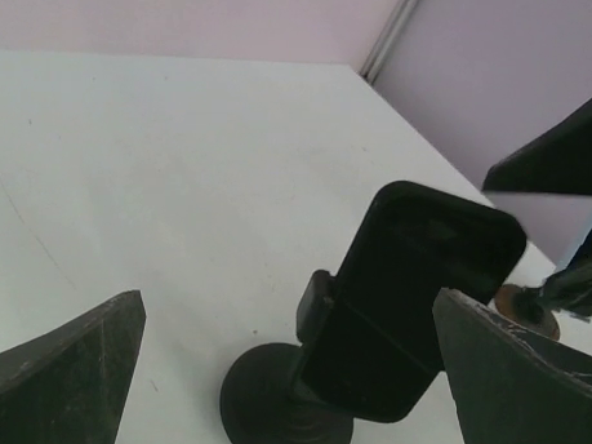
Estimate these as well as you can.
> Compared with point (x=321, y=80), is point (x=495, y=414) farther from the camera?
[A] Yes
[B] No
[B]
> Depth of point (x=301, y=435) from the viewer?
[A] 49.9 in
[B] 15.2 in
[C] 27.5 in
[B]
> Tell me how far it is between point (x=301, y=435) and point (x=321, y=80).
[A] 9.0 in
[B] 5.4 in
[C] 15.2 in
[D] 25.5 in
[D]
